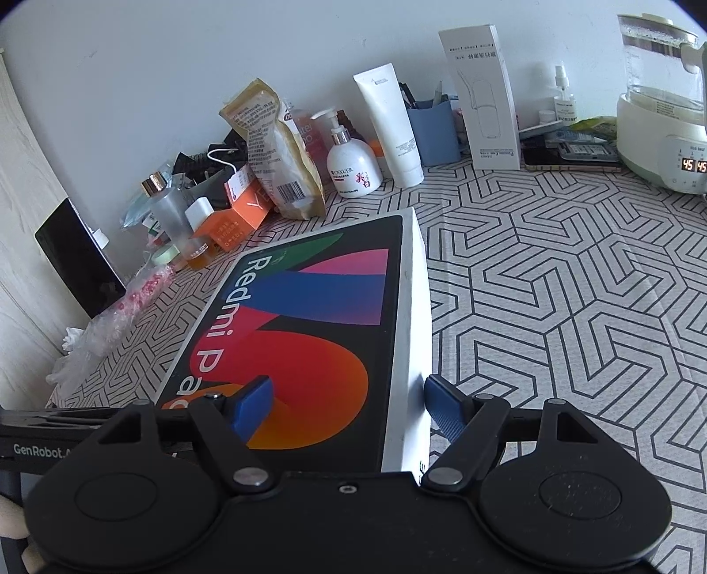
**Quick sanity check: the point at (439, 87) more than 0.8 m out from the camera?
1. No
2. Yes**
1.

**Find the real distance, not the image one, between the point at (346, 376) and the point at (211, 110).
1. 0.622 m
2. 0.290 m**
1.

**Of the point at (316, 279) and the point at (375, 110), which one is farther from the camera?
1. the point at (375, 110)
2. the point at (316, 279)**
1.

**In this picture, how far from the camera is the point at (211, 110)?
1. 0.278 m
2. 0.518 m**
2.

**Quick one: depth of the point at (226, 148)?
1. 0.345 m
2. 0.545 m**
2.

